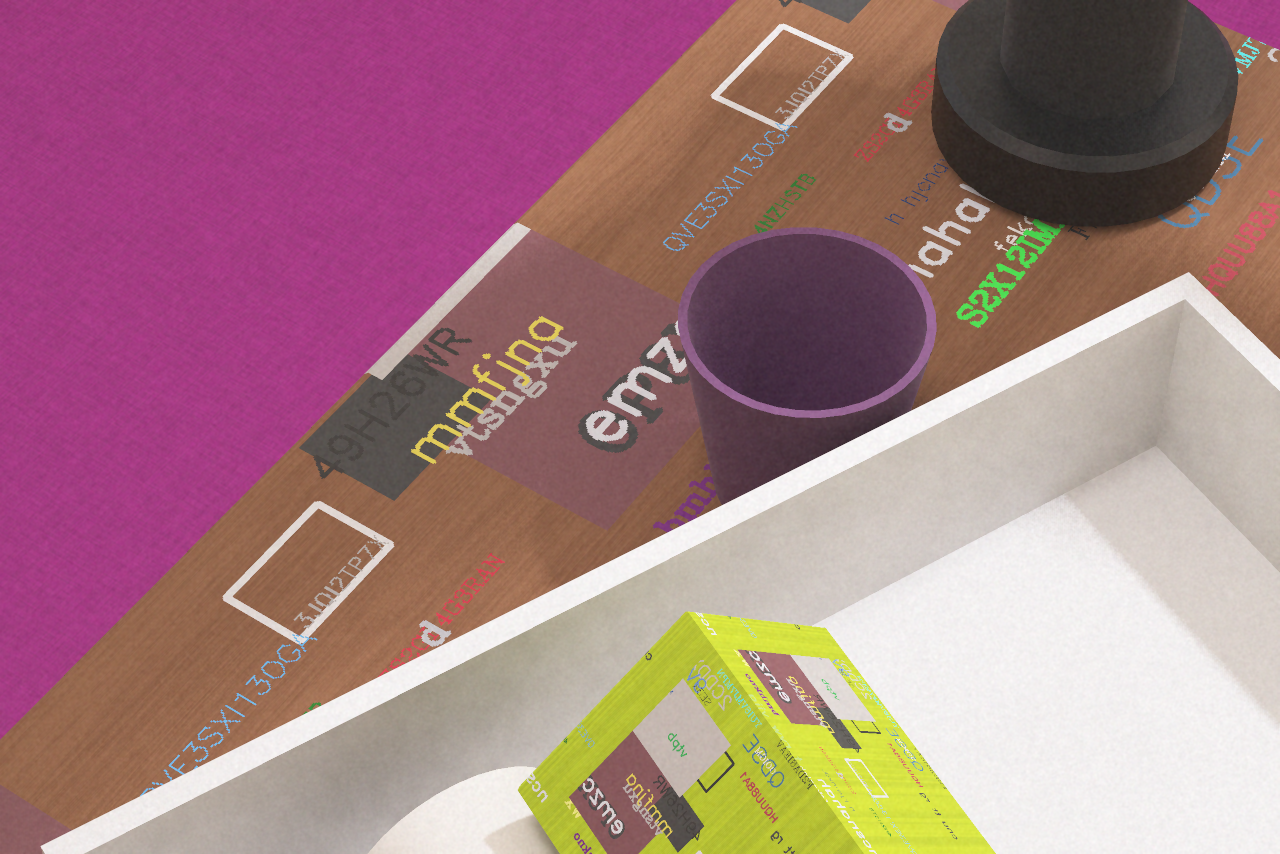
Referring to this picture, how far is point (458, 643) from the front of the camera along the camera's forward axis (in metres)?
0.85

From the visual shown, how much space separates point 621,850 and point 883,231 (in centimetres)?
34.9

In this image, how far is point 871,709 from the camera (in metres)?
0.81

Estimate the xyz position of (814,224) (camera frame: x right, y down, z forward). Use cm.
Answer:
(6.3, -7.3, 106.5)

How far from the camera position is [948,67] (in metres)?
1.07

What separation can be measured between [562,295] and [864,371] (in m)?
0.12

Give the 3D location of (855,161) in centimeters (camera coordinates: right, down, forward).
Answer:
(7.9, -9.7, 108.5)

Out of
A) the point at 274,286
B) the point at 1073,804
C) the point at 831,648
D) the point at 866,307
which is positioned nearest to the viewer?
the point at 831,648

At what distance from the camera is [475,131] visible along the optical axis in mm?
2224

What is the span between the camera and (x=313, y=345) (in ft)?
6.84

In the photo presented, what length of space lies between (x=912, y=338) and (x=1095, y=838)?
169 mm

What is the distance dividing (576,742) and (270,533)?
21.7 centimetres

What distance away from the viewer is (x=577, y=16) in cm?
230.7

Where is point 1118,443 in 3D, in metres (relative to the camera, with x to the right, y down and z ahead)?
(0.158, 0.005, 0.977)

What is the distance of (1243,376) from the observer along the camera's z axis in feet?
3.04

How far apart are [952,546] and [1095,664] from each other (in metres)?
0.06

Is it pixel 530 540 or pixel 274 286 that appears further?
pixel 274 286

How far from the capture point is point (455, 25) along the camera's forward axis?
2.30m

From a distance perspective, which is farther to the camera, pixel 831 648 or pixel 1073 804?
pixel 1073 804

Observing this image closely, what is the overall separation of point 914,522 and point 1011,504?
44mm

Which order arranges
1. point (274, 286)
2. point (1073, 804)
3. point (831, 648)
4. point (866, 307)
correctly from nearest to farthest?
point (831, 648)
point (1073, 804)
point (866, 307)
point (274, 286)

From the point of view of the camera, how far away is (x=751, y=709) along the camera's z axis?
0.76 metres
